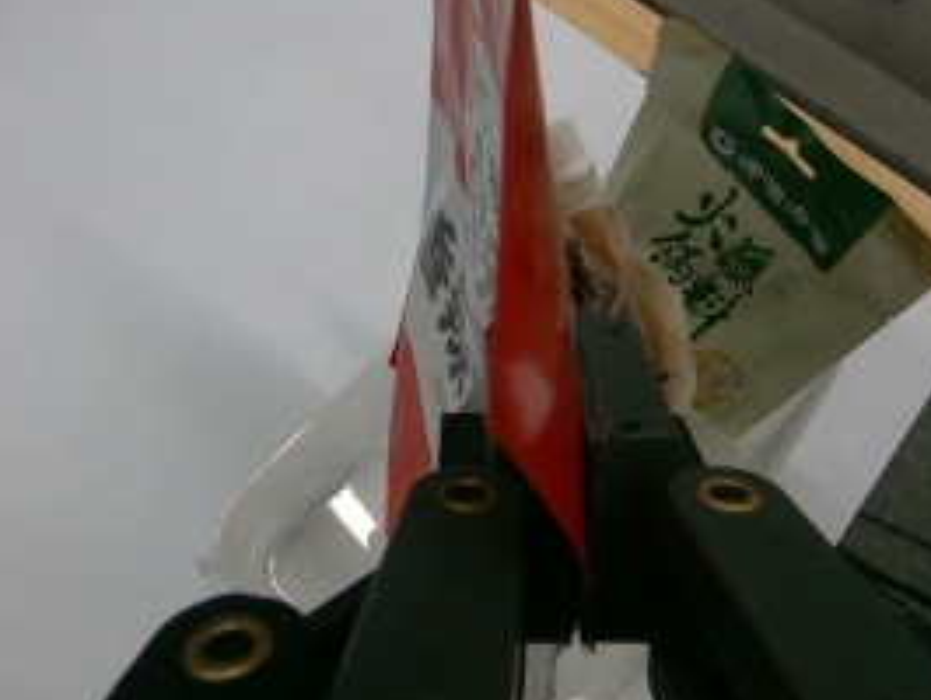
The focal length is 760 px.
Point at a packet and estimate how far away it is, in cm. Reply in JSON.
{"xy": [792, 257], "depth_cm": 28.4}
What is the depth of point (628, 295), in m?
0.223
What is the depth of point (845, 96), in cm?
146.7
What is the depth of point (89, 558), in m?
0.303
